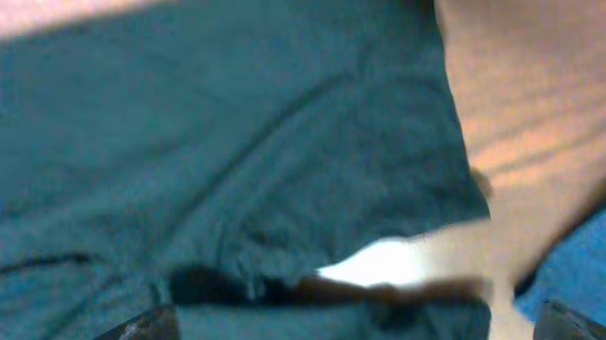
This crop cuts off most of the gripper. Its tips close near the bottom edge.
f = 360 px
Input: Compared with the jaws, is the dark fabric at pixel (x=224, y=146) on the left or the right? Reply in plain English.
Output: Relative to the gripper, the dark fabric at pixel (x=224, y=146) is on the left.
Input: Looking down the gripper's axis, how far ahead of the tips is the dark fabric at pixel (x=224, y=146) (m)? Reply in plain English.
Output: To be level with the dark fabric at pixel (x=224, y=146), the gripper must still advance 0.211 m.
